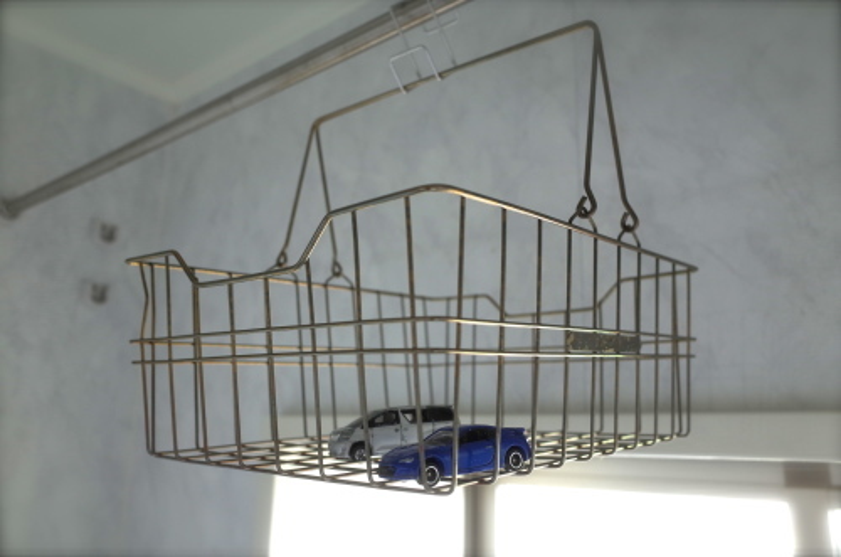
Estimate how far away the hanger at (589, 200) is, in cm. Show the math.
Edge pixels: (596, 24), (588, 219)
True span ~ 11.7 cm
Apparent span = sqrt((596 - 588)**2 + (219 - 24)**2) = 195 px
Focal length ~ 650 px
Distance from the camera = focal length * true span / apparent span = 650 * 11.7 / 195 = 39.0 cm
